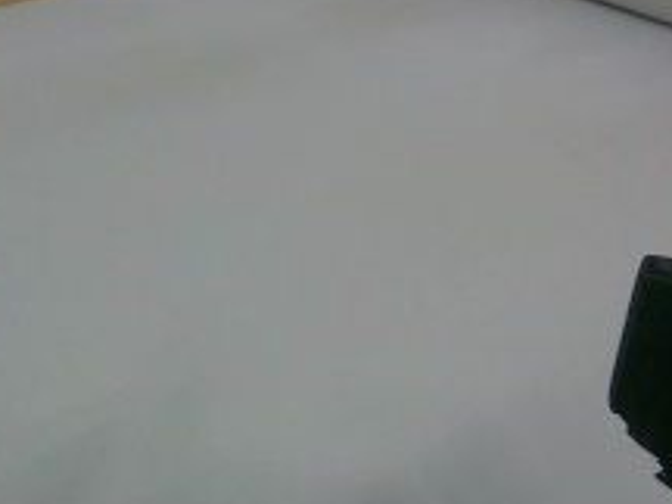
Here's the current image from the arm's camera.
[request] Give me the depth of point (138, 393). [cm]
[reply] 18.5
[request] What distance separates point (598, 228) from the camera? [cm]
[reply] 26.6
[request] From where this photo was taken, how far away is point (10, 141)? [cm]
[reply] 27.8
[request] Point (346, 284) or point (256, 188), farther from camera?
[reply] point (256, 188)
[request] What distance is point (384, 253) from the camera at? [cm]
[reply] 24.3
